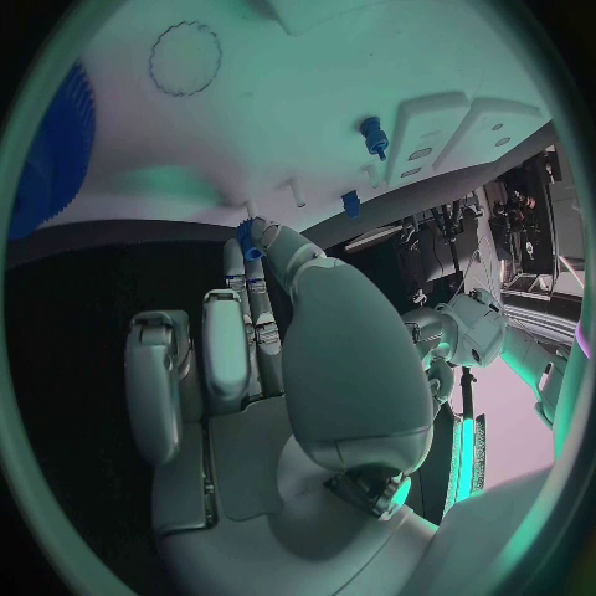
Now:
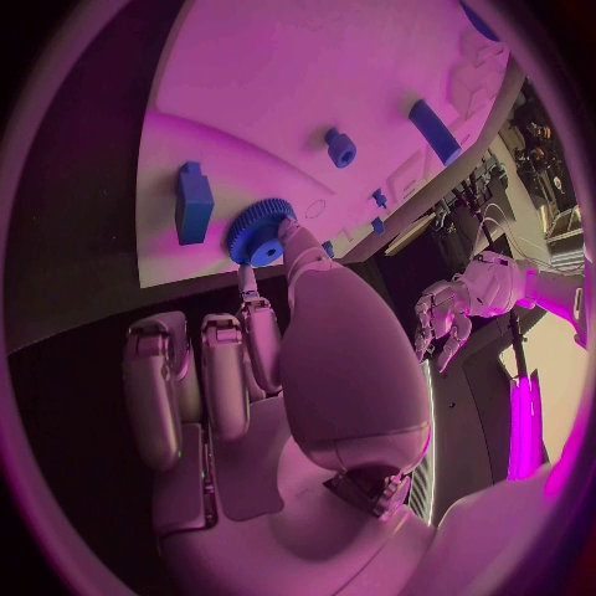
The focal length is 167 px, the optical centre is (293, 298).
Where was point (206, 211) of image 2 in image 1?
moved
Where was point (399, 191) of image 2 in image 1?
[405, 156]
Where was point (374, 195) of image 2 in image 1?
[366, 130]
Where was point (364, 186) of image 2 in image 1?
[353, 79]
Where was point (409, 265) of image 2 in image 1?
[365, 267]
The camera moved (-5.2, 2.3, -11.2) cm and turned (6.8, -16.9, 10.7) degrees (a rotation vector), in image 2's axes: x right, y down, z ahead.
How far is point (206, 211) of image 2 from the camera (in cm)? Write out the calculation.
Same point in image 1: it moved, so can't triangulate
Depth by eye: about 5.9 cm
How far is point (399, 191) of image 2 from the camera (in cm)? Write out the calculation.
Same point in image 1: (405, 156)
Lens distortion: too large to triangulate
Depth by eye: about 19.4 cm
